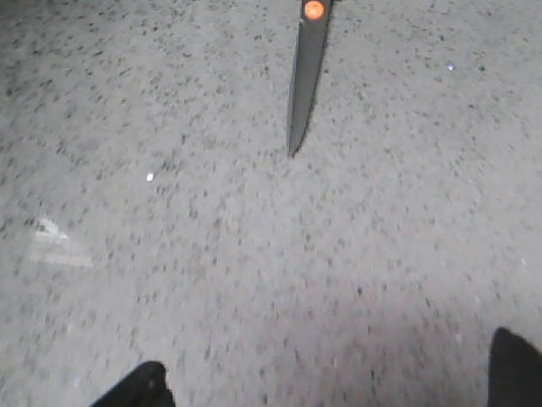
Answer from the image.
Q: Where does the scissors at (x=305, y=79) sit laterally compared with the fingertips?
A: Left by 1.4 centimeters.
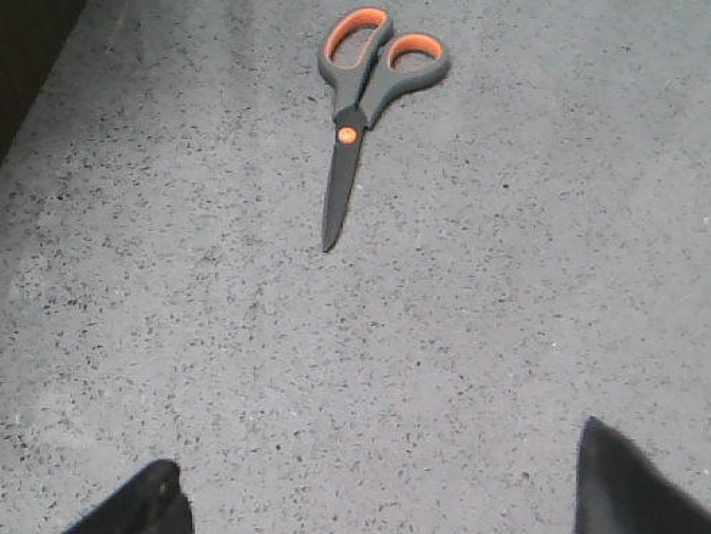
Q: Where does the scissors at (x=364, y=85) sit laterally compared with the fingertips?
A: Left by 1.1 centimeters.
